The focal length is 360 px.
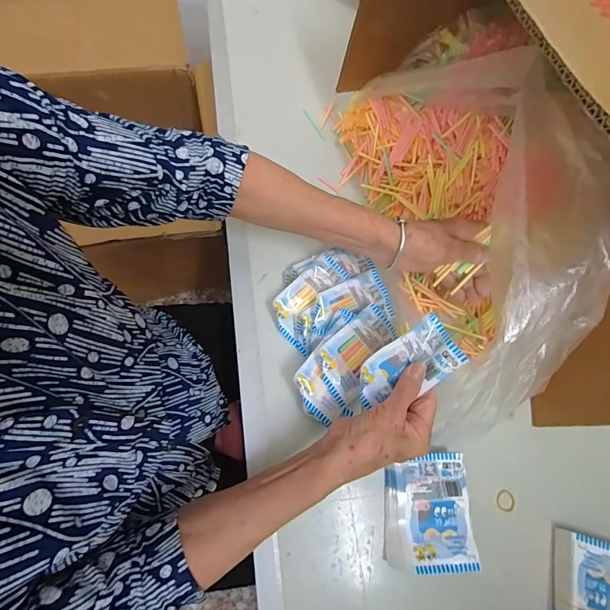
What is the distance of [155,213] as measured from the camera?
334 mm

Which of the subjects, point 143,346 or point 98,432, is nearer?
point 98,432

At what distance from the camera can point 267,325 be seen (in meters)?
0.432

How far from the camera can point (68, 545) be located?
0.239 metres

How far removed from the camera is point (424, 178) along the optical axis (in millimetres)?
476

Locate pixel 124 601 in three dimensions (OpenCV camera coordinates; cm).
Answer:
(-13.6, 22.4, 27.2)

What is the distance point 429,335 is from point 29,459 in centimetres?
32.3

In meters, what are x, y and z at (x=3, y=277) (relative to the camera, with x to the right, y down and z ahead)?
(-0.185, -0.017, 0.222)

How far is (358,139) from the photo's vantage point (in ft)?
1.718

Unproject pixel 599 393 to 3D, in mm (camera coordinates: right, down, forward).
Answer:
(263, 79, 322)

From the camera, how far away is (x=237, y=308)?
0.442 metres

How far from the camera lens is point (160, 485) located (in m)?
0.384

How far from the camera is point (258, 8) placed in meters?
0.601

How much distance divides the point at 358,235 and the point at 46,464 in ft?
1.036

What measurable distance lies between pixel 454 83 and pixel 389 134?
0.330 feet

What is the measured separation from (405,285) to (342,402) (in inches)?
6.50

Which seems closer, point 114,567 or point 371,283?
point 114,567

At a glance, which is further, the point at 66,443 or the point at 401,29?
the point at 401,29

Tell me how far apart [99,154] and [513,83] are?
0.414 metres

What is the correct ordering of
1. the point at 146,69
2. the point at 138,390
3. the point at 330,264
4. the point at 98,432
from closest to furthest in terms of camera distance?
the point at 98,432, the point at 138,390, the point at 330,264, the point at 146,69

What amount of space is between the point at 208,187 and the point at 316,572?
0.396 m

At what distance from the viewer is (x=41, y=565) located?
0.218 m

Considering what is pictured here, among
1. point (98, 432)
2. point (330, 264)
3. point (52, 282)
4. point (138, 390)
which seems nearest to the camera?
point (52, 282)
